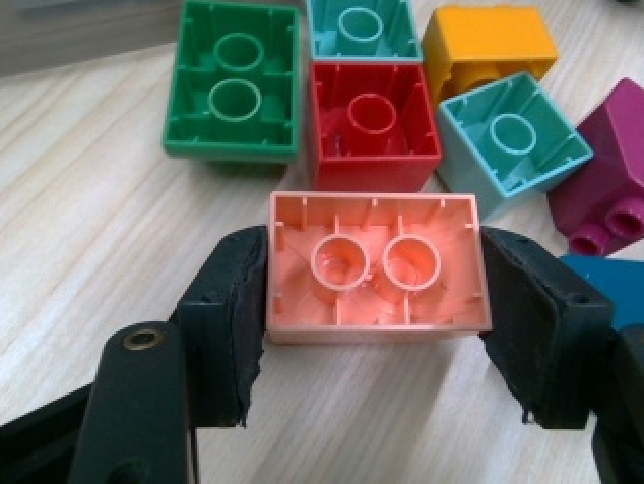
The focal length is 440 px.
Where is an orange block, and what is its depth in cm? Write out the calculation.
Position in the image: (486, 43)
Edges: (424, 59), (544, 28)
Size in pixels = √((544 − 424)² + (59 − 28)²) = 124 px
True size ≈ 3.4 cm
Distance = focal length × true size ÷ size in pixels = 440 × 3.4 ÷ 124 = 12.1 cm
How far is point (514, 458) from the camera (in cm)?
11.0
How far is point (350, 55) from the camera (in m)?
0.131
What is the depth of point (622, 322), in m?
0.100
